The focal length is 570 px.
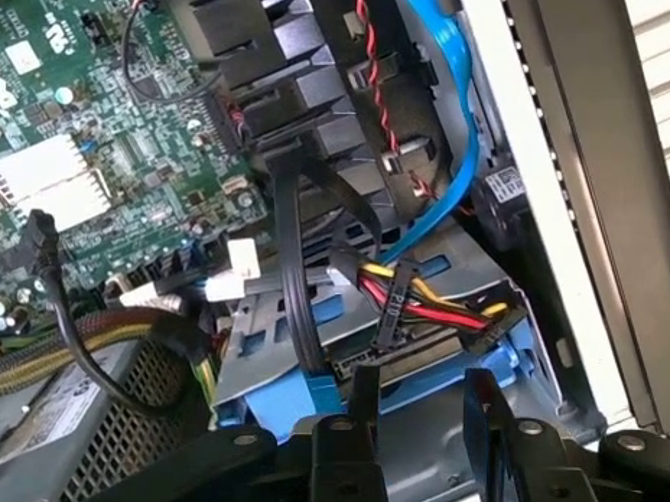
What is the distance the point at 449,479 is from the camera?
8.61 inches

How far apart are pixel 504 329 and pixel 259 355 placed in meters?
0.093

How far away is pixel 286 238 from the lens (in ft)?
0.584

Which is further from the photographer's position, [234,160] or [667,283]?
[234,160]

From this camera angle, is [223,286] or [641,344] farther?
[223,286]

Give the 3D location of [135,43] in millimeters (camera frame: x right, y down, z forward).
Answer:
(-101, -105, 290)

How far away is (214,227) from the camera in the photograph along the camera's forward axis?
0.323 metres

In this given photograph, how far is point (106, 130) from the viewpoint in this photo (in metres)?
0.304

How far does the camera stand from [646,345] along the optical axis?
18.6 cm

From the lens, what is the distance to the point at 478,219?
0.246 m

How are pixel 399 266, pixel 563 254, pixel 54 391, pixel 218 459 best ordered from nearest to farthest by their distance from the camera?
pixel 218 459 < pixel 399 266 < pixel 563 254 < pixel 54 391

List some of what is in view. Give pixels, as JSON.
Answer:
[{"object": "blue SATA cable", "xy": [459, 58]}, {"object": "yellow-red-black power lead", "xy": [425, 293]}]

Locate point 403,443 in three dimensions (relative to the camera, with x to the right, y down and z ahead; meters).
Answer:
(0.030, 0.084, 0.249)

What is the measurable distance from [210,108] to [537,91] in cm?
18.9

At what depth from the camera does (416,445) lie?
245 mm

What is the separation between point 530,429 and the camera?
0.107 m

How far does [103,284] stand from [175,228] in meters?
0.051

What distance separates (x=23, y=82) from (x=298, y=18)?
163 millimetres
